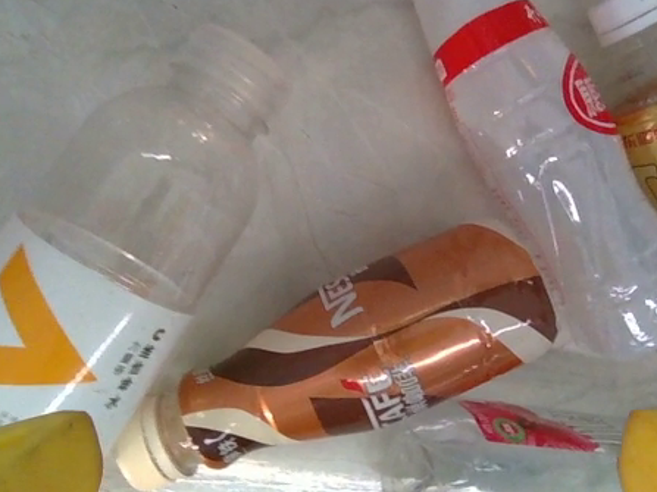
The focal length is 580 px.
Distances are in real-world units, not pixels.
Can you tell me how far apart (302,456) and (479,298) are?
112mm

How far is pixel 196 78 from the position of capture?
0.750ft

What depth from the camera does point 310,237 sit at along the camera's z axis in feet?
0.804

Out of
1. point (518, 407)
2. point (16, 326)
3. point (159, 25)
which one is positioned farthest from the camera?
point (518, 407)

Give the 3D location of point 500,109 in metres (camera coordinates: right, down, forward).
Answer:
(0.065, -0.051, 0.213)

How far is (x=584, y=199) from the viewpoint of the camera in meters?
0.213

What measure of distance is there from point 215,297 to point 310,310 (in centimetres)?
5.0

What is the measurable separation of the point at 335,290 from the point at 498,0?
0.407 feet

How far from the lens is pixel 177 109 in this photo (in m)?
0.229

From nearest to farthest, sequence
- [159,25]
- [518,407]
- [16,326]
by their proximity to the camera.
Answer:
[16,326] < [159,25] < [518,407]

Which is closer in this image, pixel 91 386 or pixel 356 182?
pixel 91 386

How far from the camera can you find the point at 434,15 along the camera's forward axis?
22.1 centimetres

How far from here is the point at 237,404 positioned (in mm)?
205

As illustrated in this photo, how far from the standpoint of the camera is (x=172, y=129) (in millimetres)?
230

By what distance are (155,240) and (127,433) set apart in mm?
68

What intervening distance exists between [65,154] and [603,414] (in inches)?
10.69

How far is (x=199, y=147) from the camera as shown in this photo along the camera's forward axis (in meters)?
0.232

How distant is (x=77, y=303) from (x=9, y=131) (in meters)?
0.093

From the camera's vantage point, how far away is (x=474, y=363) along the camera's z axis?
0.198 m

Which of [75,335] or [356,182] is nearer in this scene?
[75,335]

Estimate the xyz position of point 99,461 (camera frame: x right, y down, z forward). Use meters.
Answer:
(-0.038, 0.036, 0.098)

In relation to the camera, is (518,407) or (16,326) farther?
(518,407)

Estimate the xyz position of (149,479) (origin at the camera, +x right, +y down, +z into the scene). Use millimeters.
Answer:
(-63, 83, 209)
